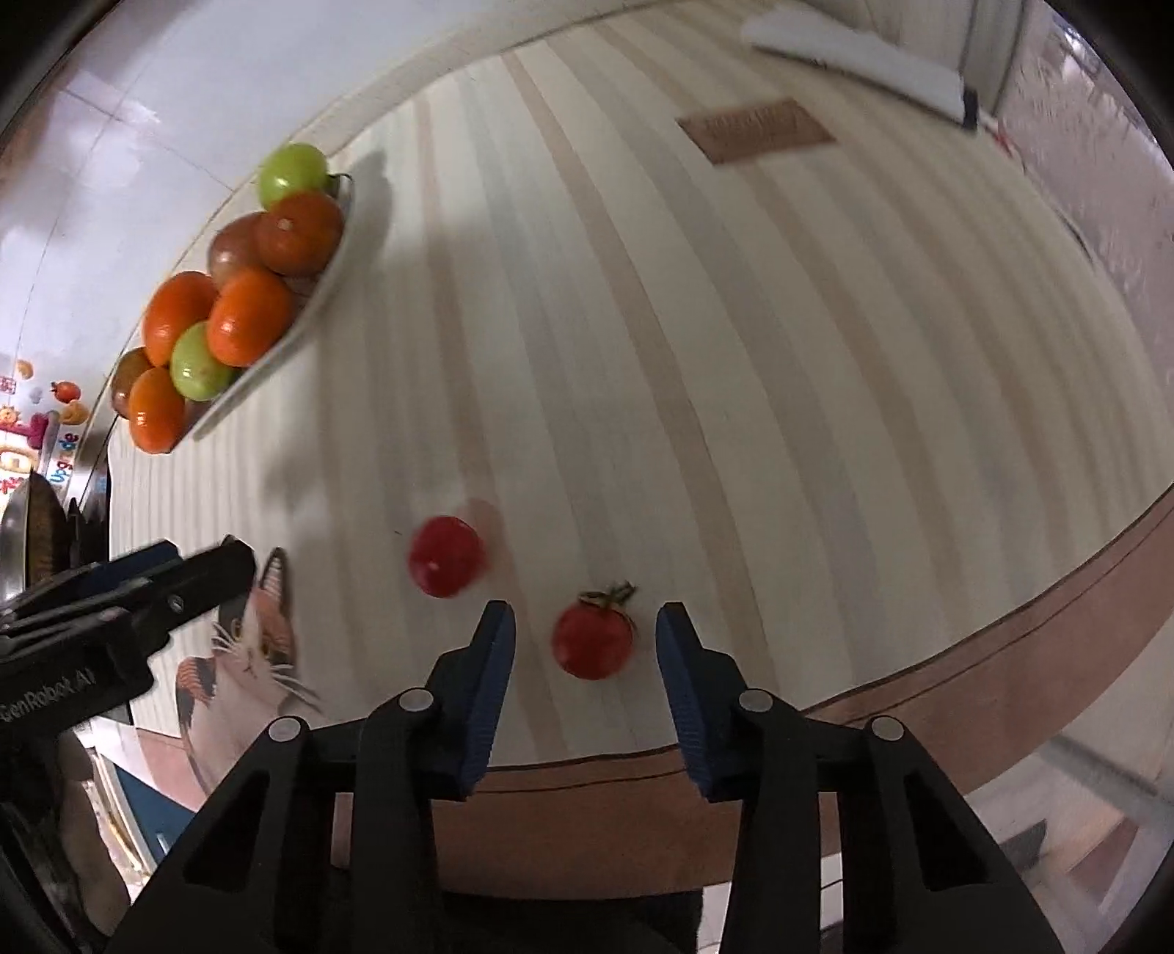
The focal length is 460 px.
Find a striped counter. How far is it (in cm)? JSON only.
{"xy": [660, 330], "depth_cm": 16.6}
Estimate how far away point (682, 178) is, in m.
0.172
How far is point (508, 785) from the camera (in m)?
0.160
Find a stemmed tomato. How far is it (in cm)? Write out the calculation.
Pixel: (593, 641)
Edge pixels: (552, 630), (635, 632)
Apparent size = √((635 − 552)² + (632 − 630)²) = 83 px
Physical size ≈ 2.8 cm
Depth = focal length × physical size ÷ apparent size = 460 × 2.8 ÷ 83 = 15.5 cm
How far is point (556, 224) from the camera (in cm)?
18.8
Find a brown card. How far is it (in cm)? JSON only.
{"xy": [756, 128], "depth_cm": 16.4}
